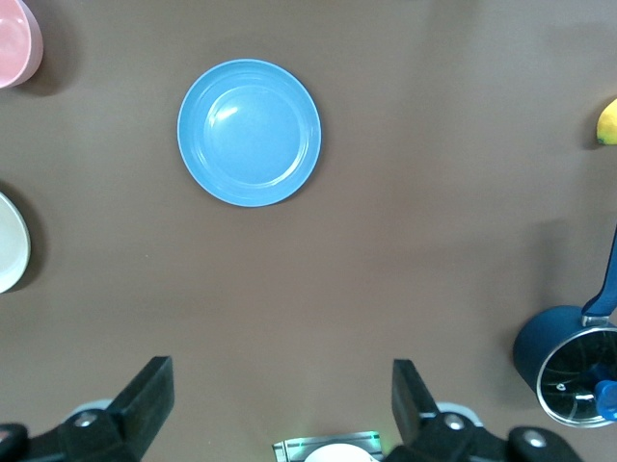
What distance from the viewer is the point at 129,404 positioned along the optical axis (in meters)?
0.114

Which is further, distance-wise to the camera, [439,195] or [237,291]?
[237,291]

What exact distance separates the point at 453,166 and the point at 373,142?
12.2 cm

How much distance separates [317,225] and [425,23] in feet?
1.029

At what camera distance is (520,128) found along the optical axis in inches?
20.76

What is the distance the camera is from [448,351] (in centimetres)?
62.2

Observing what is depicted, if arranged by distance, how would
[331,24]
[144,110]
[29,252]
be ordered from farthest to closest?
1. [29,252]
2. [144,110]
3. [331,24]

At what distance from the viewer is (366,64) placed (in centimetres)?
50.8

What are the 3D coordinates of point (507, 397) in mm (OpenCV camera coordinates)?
(343, 287, 644)

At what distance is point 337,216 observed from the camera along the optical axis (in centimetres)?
56.4

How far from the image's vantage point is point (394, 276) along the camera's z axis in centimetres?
58.8

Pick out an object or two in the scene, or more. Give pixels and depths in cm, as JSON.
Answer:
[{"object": "blue plate", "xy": [250, 133], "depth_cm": 52.8}]

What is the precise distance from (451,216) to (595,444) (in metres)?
0.516

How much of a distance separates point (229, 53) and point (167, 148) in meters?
0.161

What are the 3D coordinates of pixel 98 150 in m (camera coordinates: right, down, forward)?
(-0.311, -0.121, 0.543)

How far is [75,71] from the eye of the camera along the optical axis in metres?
0.516

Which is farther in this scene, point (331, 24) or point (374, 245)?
point (374, 245)

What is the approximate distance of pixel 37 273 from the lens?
595 mm
